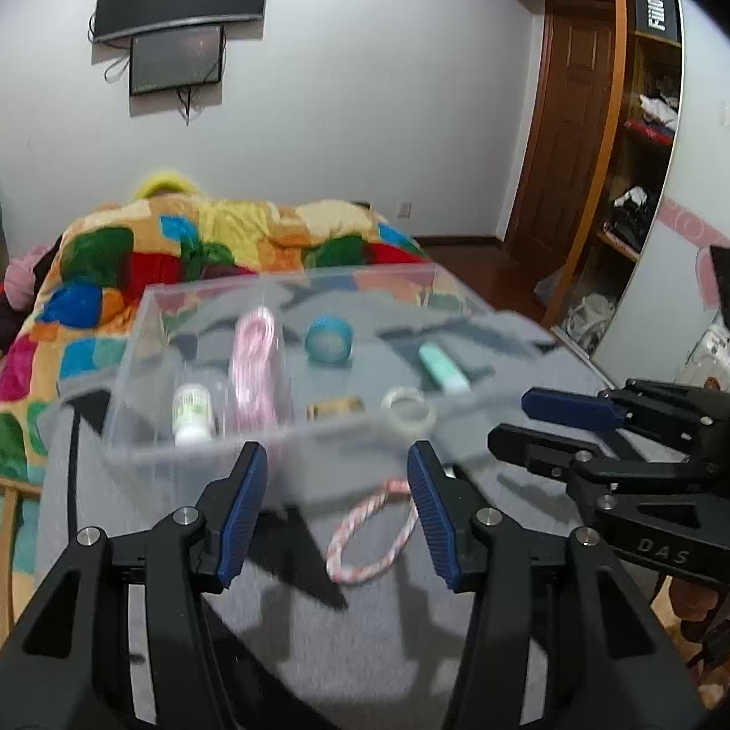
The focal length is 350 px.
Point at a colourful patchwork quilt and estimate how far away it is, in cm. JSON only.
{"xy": [204, 247], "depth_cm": 68.4}
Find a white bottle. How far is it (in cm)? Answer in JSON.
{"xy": [192, 413], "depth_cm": 20.1}
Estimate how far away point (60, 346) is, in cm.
40.9
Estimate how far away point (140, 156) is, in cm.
113.7
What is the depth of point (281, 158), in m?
1.431
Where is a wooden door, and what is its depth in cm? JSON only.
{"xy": [557, 123], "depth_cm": 141.1}
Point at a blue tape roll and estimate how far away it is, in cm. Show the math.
Pixel: (329, 338)
Endpoints: (325, 366), (330, 316)
Span in pixels = √((330 - 325)² + (366 - 316)²) = 50 px
Actual span ≈ 4.2 cm
Distance = focal length · actual span / span in pixels = 350 · 4.2 / 50 = 29.4 cm
